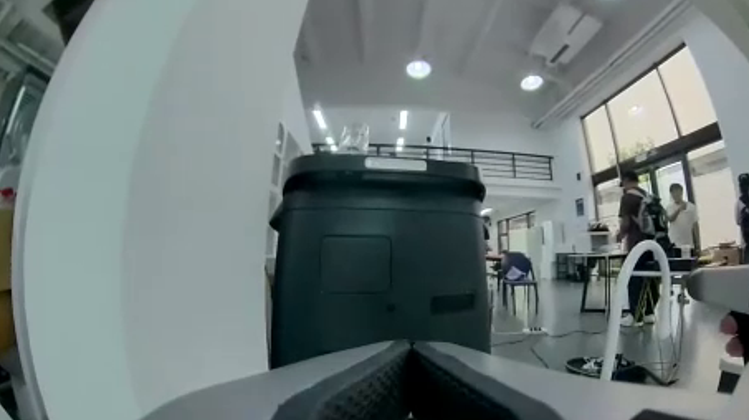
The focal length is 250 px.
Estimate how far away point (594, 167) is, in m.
5.37
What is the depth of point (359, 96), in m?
5.46
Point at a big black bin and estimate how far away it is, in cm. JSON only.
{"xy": [379, 238], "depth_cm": 53.7}
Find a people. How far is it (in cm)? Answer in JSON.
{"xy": [637, 207], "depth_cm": 200.4}
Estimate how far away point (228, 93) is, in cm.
22.8
